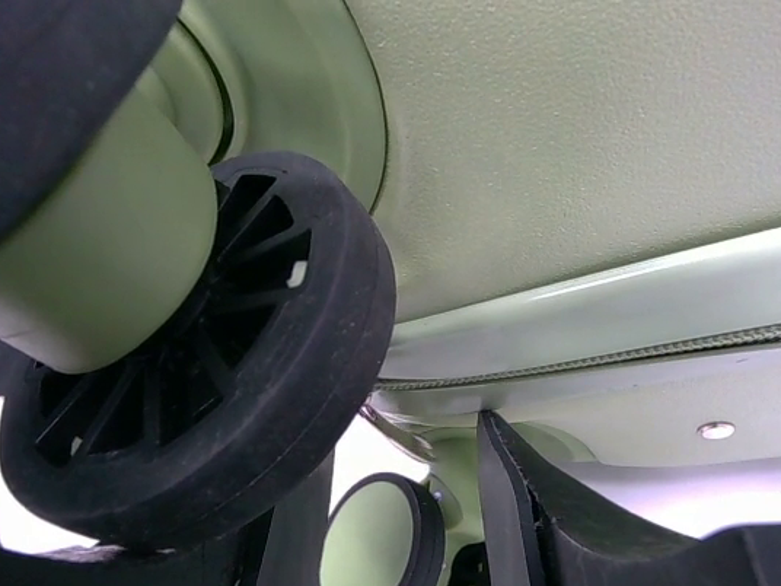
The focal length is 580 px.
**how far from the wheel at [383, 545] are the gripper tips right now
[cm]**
4.6 centimeters away.

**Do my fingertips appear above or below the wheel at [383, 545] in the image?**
The fingertips appear above the wheel at [383, 545] in the image.

